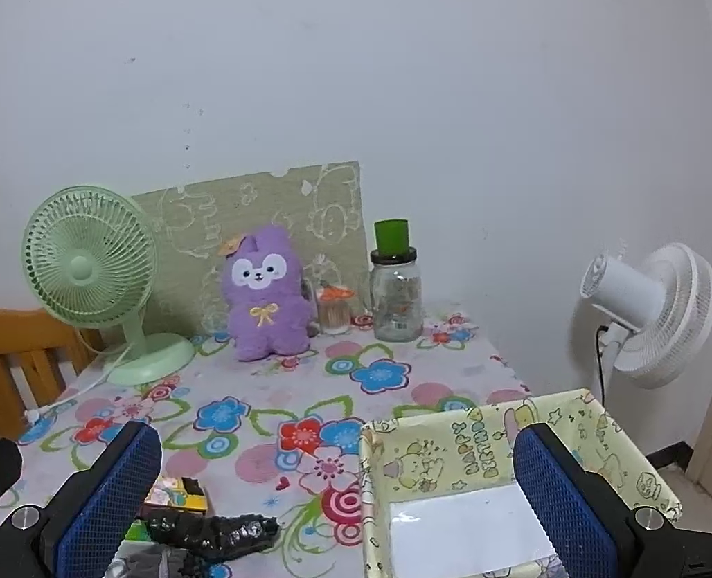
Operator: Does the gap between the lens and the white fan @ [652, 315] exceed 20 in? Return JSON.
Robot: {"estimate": true}
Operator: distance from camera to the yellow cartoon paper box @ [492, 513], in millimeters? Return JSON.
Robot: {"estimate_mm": 317}
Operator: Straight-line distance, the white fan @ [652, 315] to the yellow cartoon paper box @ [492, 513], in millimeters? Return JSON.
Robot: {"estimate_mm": 567}
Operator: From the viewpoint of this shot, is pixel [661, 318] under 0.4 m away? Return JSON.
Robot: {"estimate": false}
